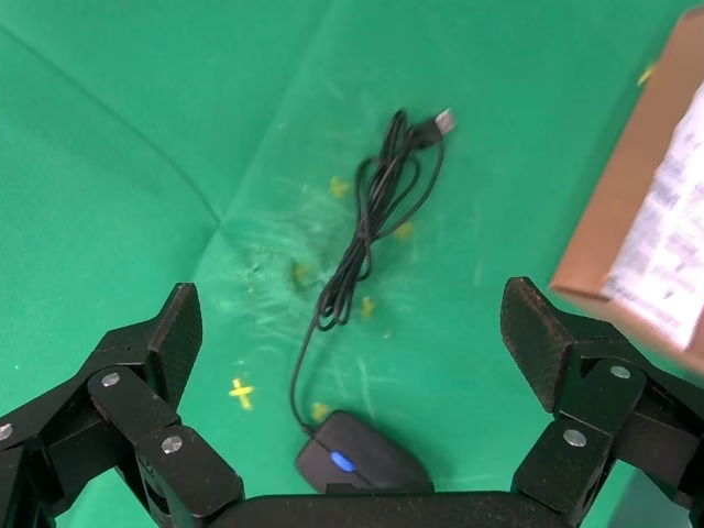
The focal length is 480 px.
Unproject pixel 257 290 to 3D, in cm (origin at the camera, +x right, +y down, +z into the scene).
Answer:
(-6.0, 1.7, 30.3)

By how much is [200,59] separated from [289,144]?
2.74 inches

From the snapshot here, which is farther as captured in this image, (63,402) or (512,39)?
(512,39)

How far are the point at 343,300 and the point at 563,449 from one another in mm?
230

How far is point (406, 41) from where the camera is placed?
31.5cm

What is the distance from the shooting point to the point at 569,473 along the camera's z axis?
0.075 metres

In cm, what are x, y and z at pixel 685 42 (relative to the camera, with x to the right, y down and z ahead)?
(25.6, -17.1, 38.7)

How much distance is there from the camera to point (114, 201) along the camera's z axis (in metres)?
0.263

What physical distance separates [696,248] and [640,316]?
8.2 centimetres

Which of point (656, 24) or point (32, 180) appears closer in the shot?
point (32, 180)

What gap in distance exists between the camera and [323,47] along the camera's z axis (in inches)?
11.64

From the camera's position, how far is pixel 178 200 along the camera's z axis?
0.907 ft

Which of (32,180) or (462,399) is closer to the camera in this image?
(32,180)

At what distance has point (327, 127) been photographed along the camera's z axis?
30.4cm

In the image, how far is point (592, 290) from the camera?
0.352 m

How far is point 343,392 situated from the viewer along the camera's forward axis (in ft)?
1.109

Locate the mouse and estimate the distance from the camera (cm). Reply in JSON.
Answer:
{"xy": [361, 462], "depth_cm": 33.5}

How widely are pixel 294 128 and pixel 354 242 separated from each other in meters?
0.080
